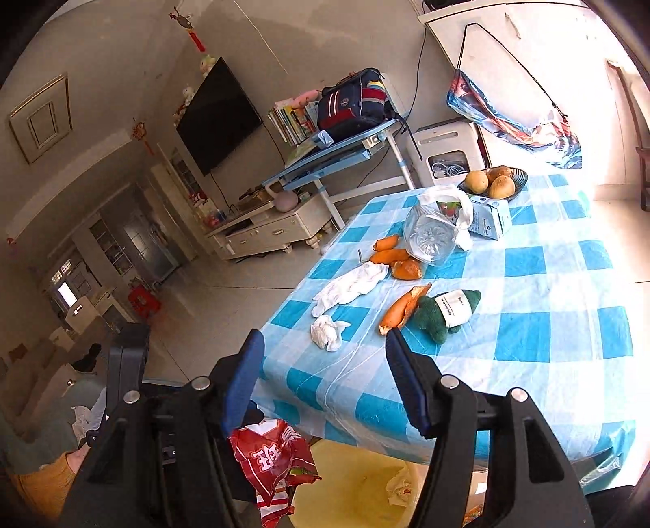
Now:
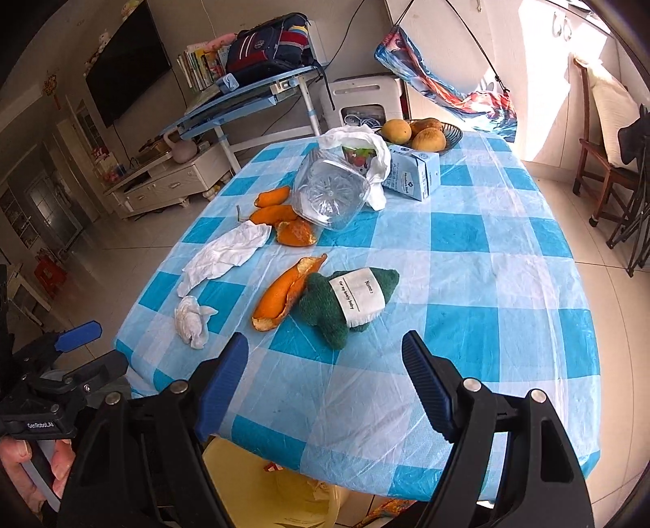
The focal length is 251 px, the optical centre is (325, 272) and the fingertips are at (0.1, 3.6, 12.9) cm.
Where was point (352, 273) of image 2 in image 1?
[449, 293]
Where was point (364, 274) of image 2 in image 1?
[458, 293]
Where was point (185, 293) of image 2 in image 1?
[320, 314]
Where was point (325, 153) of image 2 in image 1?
[425, 208]
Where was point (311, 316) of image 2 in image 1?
[422, 322]
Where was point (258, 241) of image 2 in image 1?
[378, 277]
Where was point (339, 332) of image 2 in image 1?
[441, 331]
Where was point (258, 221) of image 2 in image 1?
[377, 262]
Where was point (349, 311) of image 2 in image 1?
[448, 317]
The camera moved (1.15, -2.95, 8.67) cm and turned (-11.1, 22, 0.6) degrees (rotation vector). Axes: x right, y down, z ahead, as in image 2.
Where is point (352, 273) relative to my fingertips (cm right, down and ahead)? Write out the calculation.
Match in image 1: (449, 293)
Lens distortion: too large to triangulate
Depth by eye ≈ 18.1 cm
Right of the camera = (x - centre x) × depth / focal length = (352 - 325) × 18.1 / 251 = 1.9 cm
Down from the camera = (y - centre y) × depth / focal length = (273 - 272) × 18.1 / 251 = 0.1 cm
Offset = (right, down, depth) - fingertips = (1.9, 0.1, 18.1) - (0.1, 3.6, 12.9) = (1.8, -3.5, 5.2) cm
Between the fingers? no
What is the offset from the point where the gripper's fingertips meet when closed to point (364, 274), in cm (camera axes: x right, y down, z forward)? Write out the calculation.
Match in image 1: (458, 293)
Lens distortion: too large to triangulate
Depth by eye ≈ 17.7 cm
Right of the camera = (x - centre x) × depth / focal length = (364 - 325) × 17.7 / 251 = 2.8 cm
Down from the camera = (y - centre y) × depth / focal length = (274 - 272) × 17.7 / 251 = 0.1 cm
Offset = (right, down, depth) - fingertips = (2.8, 0.1, 17.7) - (0.1, 3.6, 12.9) = (2.7, -3.5, 4.8) cm
Between the fingers? no
